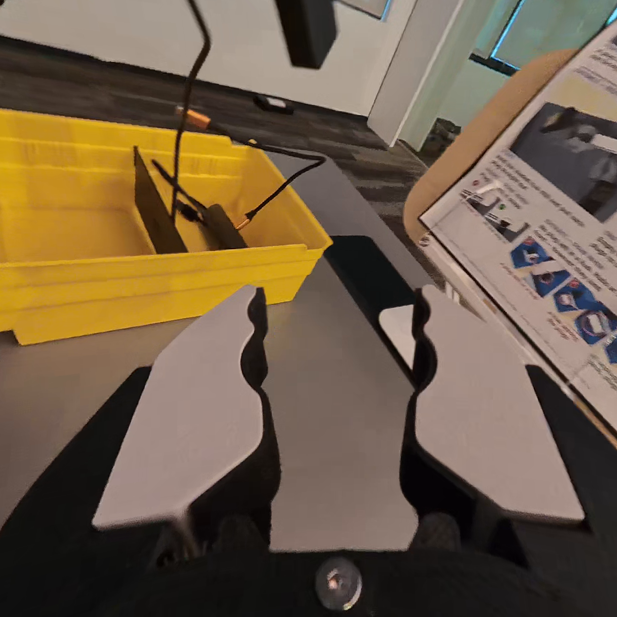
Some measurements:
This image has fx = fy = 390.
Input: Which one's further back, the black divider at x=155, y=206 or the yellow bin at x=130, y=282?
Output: The black divider
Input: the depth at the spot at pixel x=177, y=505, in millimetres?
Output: 66 millimetres
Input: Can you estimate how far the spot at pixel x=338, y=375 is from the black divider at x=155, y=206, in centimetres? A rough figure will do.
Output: 27 centimetres
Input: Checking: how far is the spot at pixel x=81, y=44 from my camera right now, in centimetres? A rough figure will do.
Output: 235 centimetres
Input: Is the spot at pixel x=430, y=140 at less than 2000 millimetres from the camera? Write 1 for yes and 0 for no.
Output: 0
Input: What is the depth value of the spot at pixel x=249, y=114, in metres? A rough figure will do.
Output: 2.76 metres
